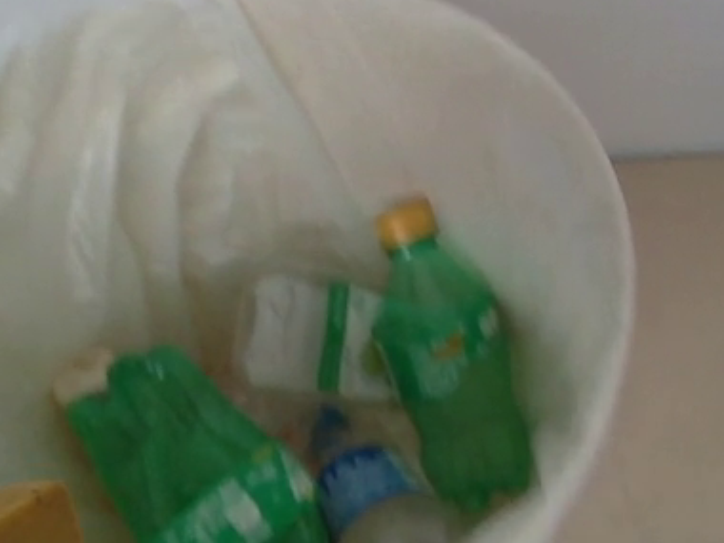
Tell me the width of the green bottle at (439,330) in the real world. 2.4 in
